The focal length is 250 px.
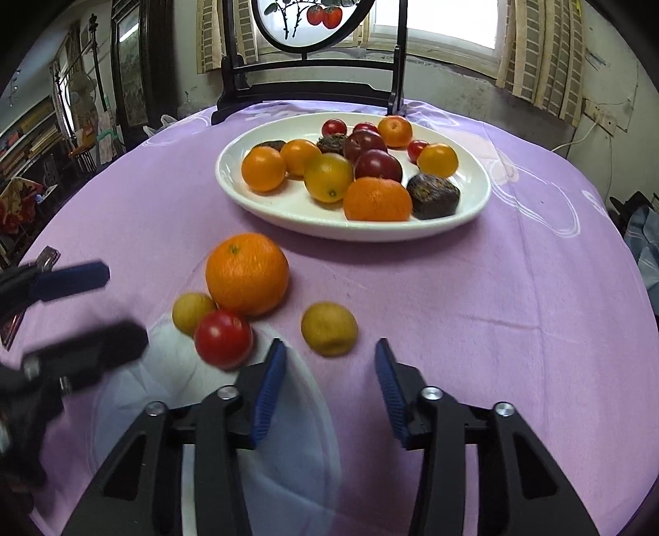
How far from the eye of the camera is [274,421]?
104mm

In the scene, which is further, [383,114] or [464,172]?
[383,114]

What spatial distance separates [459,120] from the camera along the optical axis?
364mm

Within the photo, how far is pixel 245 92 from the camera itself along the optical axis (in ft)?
1.333

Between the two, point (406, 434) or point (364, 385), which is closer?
point (406, 434)

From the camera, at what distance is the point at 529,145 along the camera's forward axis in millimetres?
328

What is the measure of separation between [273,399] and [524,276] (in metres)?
0.190

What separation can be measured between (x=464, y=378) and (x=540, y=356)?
63 mm

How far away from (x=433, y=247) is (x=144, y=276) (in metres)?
0.220

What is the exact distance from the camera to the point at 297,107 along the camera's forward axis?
1.302 feet

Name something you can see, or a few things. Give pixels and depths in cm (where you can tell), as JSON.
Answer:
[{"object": "white plate", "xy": [477, 193]}, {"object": "red tomato", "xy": [222, 338], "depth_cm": 10.5}]

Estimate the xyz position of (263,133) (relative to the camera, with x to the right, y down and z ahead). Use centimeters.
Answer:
(-7.9, -17.4, 25.6)

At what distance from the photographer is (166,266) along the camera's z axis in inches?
6.45

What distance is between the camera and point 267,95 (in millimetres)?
398

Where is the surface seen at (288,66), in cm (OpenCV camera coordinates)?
(-7.7, -39.1, 33.5)

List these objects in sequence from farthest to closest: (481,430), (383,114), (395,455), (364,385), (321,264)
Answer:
(383,114), (321,264), (364,385), (395,455), (481,430)

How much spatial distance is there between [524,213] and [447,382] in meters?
0.202

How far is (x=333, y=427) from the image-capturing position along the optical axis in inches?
4.07
